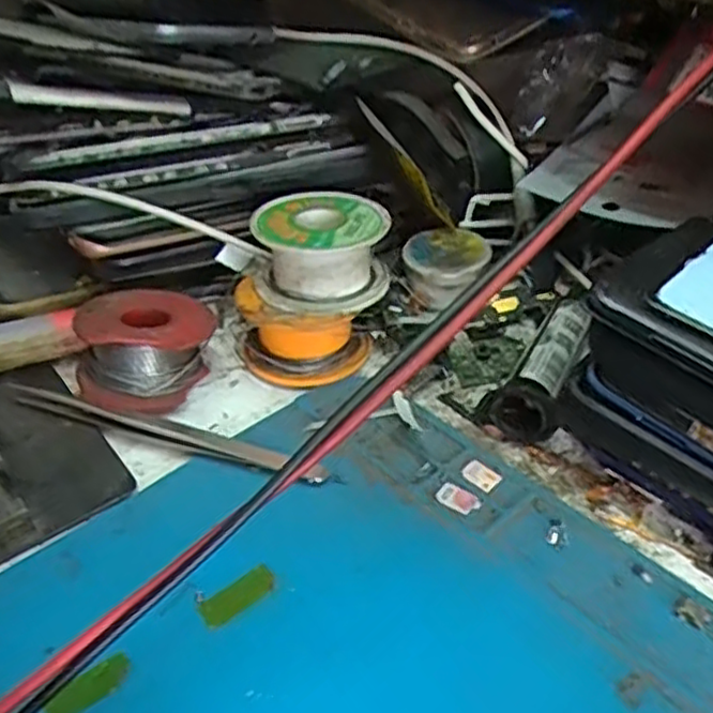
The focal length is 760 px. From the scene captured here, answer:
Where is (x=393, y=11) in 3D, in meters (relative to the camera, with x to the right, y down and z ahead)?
(0.018, -0.165, 0.364)

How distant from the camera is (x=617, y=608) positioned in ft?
0.73

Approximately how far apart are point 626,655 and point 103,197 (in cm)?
26.4

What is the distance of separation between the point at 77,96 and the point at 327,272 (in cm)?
15.1

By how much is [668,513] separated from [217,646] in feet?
0.49

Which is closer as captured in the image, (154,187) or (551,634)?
(551,634)

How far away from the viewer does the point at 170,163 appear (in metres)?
0.34

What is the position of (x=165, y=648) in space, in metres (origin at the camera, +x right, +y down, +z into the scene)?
(-0.054, 0.083, 0.216)

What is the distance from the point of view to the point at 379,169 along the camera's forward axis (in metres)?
0.36

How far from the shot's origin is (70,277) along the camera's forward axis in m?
0.34

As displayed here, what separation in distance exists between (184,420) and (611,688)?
0.561ft

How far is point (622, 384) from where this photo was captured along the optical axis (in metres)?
0.23

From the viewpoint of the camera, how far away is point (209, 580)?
232 mm

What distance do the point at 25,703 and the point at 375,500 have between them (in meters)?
0.12

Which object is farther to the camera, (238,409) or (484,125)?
(484,125)

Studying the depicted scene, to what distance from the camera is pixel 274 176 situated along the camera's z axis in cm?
34.5

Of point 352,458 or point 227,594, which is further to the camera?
point 352,458

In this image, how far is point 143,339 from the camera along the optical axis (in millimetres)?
286

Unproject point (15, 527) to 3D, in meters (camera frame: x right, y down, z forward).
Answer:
(-0.109, 0.054, 0.242)

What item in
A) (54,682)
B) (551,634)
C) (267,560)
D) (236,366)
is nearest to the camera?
(54,682)

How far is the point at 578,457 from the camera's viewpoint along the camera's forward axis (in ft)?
0.89

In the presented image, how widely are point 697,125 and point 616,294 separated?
178mm

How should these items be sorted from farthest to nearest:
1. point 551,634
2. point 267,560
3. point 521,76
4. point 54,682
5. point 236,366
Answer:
1. point 521,76
2. point 236,366
3. point 267,560
4. point 551,634
5. point 54,682
